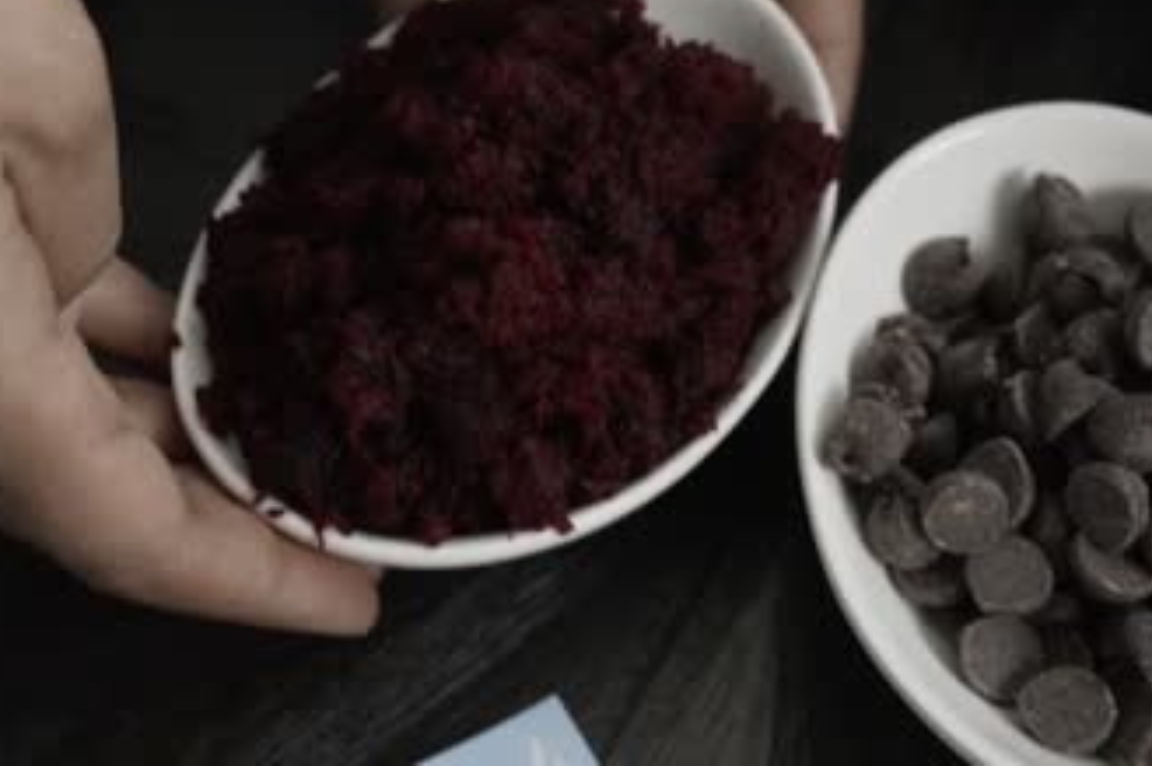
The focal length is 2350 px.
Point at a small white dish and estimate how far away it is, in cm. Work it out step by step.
Pixel: (684, 19)
Edge pixels: (306, 536), (782, 12)
Size in the image = sqrt((782 - 306)^2 + (536 - 12)^2) = 708 px
True size ≈ 11.0 cm
Depth = focal length * true size / size in the image = 2350 * 11.0 / 708 = 36.5 cm
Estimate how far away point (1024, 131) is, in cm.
35.4
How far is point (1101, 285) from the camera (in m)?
0.340
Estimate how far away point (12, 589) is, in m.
0.359
